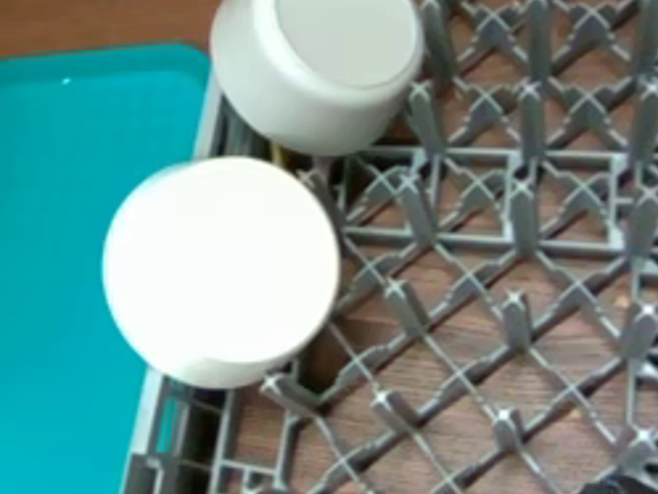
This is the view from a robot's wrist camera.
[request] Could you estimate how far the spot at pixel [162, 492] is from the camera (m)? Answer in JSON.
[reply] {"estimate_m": 0.416}
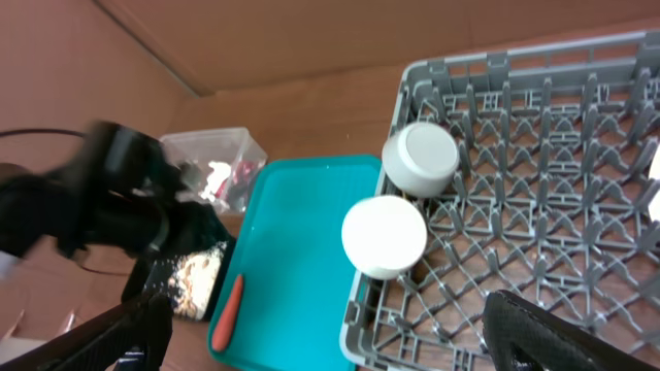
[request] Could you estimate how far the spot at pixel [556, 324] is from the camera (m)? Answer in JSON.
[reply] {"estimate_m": 0.070}
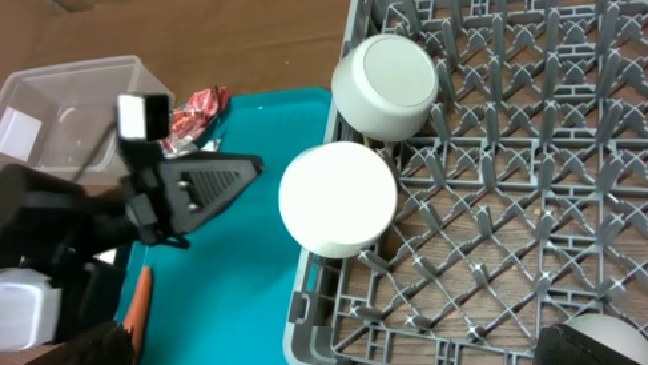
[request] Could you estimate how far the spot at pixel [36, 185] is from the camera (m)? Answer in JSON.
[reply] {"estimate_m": 0.359}
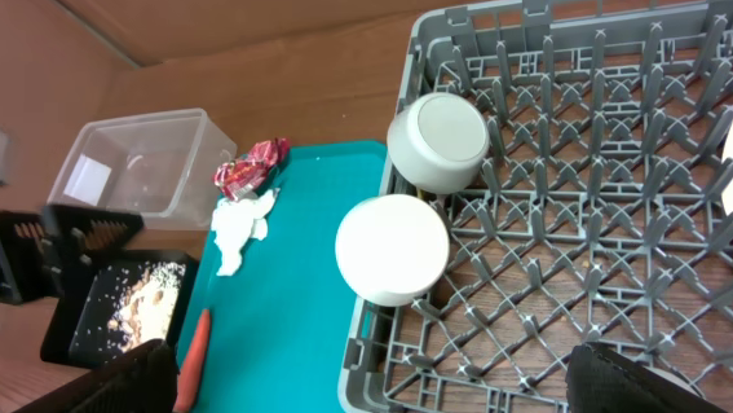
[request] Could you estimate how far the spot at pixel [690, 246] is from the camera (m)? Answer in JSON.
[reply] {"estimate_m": 0.399}
